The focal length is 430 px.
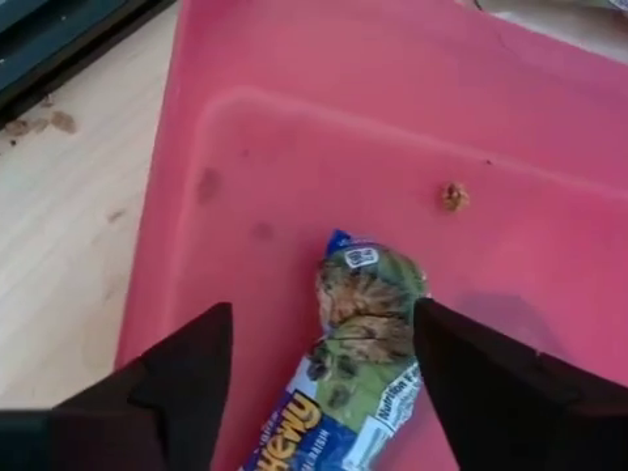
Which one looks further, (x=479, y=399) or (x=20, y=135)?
(x=20, y=135)

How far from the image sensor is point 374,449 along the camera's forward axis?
12.9cm

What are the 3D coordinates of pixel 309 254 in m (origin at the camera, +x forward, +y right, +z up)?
(0.158, -0.002, -0.007)

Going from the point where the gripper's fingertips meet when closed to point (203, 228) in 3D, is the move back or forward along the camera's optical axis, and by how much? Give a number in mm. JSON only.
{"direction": "forward", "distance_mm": 37}

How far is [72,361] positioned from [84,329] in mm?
11

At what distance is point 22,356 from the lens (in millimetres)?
127

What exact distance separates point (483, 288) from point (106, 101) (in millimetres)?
162

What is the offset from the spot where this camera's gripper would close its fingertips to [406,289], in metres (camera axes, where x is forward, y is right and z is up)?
(0.021, 0.026, 0.004)

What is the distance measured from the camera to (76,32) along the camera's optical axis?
0.412ft

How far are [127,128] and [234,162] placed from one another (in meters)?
0.038

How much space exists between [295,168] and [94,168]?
0.227 ft

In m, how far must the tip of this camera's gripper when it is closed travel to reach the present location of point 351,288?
0.024

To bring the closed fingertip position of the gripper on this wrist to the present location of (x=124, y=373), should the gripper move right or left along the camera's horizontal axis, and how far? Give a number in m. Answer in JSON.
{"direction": "left", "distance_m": 0.032}

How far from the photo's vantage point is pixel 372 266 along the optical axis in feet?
0.434

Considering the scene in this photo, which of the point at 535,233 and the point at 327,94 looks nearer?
the point at 327,94

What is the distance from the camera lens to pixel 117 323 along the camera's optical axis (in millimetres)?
137

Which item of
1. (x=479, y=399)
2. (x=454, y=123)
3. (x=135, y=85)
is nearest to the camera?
(x=479, y=399)

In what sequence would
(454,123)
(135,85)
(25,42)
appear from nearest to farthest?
(25,42) < (135,85) < (454,123)

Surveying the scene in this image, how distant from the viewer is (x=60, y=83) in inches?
5.22

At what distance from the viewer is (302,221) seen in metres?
0.158

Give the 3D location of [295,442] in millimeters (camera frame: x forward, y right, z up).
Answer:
(129, -6, -64)

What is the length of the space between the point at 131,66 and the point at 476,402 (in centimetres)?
14.2

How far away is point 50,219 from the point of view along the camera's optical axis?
131mm

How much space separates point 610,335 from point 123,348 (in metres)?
0.209

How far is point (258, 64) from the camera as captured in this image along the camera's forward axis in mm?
149

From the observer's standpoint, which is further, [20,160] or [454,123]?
[454,123]

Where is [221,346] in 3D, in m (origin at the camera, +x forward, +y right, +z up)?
(0.089, -0.020, -0.024)
